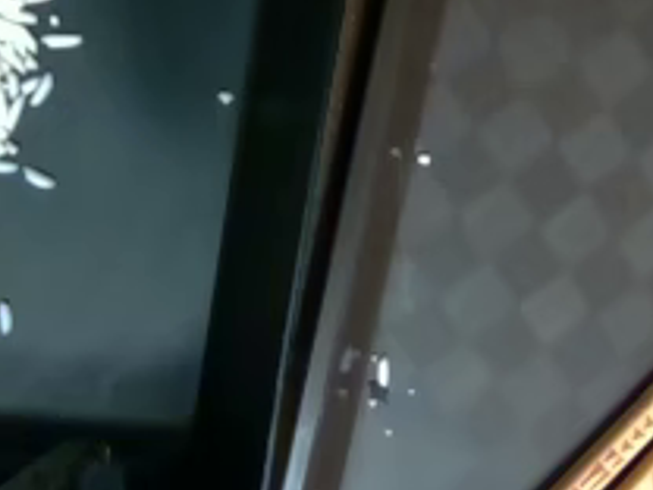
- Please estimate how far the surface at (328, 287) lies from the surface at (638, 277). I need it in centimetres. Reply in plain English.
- About 6.7 cm apart.
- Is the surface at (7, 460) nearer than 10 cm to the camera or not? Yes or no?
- no
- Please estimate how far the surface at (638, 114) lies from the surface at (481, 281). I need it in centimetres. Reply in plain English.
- 4.8 cm
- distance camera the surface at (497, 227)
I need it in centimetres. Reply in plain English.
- About 20.9 cm from the camera.
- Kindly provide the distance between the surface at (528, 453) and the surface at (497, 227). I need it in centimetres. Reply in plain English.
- The distance is about 5.2 cm.
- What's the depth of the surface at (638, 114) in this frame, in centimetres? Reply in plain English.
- Roughly 20.5 cm.
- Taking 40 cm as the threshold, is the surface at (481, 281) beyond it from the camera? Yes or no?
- no
